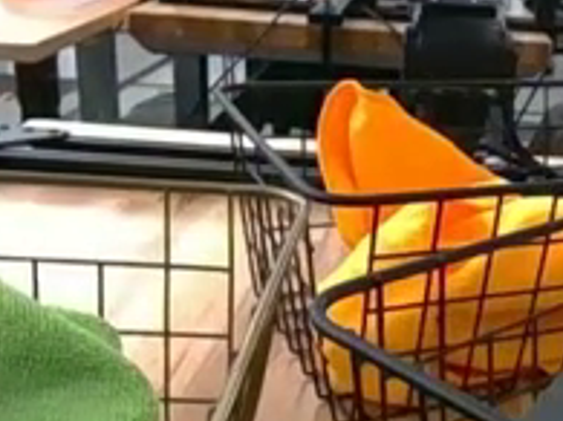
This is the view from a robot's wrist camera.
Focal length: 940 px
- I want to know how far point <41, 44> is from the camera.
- Roughly 1567 millimeters.
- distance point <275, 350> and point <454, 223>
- That's roughly 129 millimeters.
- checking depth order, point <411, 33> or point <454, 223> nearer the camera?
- Point <454, 223> sits closer.
